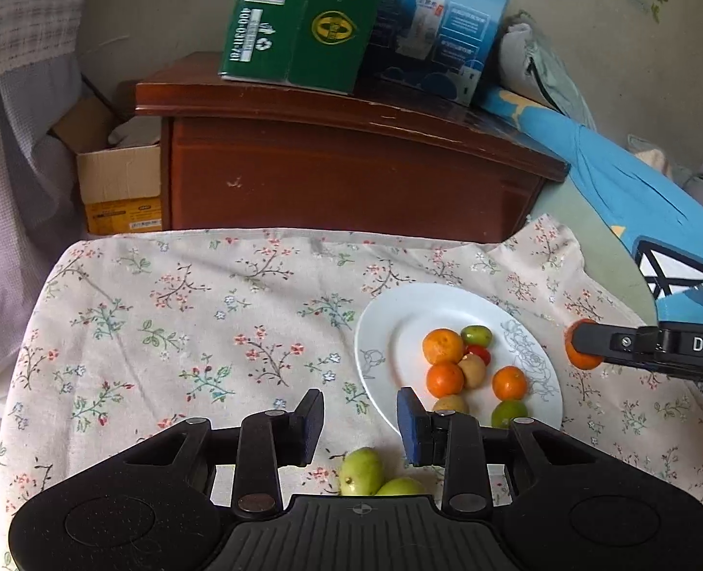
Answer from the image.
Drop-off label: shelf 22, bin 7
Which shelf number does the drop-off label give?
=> The label gives shelf 22.
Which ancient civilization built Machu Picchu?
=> The Inca
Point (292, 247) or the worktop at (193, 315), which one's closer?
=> The worktop at (193, 315).
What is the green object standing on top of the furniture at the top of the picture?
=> It is a green box with a yellow oval emblem on it.
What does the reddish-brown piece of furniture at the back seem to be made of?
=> It seems to be made of polished or varnished wood.
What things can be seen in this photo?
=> A plate, small round fruits, a floral cloth, boxes, wooden furniture, blue fabric and a black gripper
